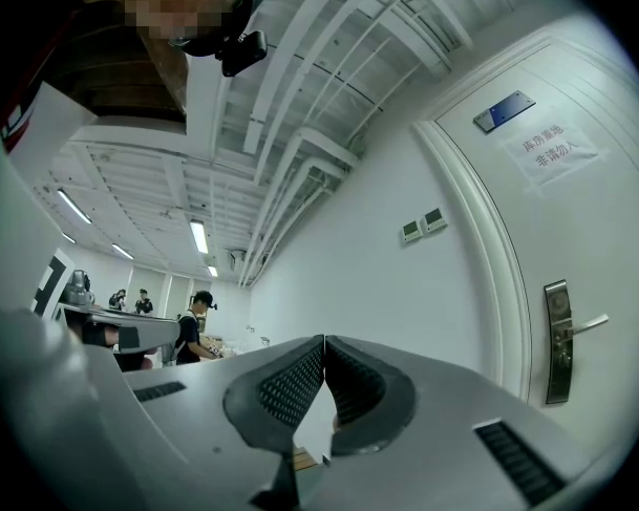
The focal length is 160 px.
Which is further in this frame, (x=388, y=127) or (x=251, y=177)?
(x=251, y=177)

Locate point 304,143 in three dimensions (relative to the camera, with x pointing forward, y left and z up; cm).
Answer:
(130.6, 14.2, 105.2)

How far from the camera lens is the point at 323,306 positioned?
1.181 m

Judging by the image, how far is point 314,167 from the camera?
1.421m

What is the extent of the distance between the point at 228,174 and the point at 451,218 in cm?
176.8

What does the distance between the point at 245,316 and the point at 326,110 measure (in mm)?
5427

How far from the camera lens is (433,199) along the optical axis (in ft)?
1.922

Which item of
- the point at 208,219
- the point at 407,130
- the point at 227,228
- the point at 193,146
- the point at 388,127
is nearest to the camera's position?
the point at 407,130

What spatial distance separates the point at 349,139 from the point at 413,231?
98.0 centimetres

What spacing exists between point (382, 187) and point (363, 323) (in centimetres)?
80.7

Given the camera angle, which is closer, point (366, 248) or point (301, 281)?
point (366, 248)

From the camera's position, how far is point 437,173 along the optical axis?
0.579 metres

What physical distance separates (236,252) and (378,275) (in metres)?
3.549

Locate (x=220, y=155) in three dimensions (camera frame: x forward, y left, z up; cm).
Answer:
(131.5, 100.6, 101.0)

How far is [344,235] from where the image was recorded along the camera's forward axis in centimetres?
114.8

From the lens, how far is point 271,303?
2.591 m

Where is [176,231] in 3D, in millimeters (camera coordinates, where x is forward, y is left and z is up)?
(2512, 2808, 473)

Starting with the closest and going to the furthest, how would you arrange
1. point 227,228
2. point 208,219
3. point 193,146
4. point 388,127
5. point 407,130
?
point 407,130, point 388,127, point 193,146, point 208,219, point 227,228

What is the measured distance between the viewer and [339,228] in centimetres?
123.4

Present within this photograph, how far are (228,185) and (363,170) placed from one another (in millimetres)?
1683

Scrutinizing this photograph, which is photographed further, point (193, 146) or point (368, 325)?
point (193, 146)

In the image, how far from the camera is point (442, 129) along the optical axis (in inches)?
21.63

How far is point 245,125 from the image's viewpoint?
116.4 cm
